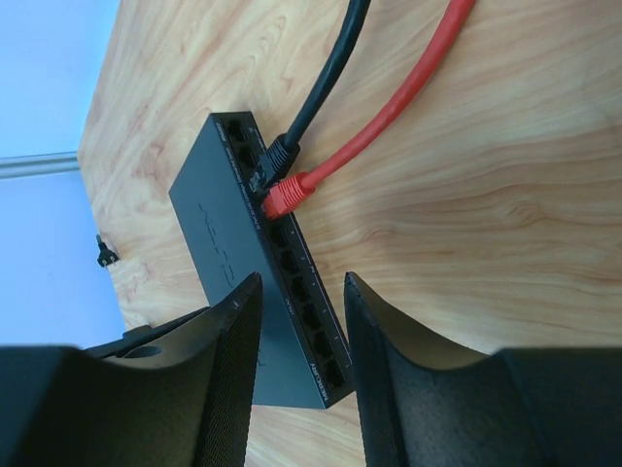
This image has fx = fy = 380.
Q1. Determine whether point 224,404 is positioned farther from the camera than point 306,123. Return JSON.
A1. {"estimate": false}

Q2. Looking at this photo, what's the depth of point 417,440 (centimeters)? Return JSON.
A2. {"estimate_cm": 6.0}

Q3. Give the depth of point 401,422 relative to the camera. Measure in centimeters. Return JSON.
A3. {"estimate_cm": 6.1}

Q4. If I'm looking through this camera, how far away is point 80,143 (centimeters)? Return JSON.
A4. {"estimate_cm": 64.8}

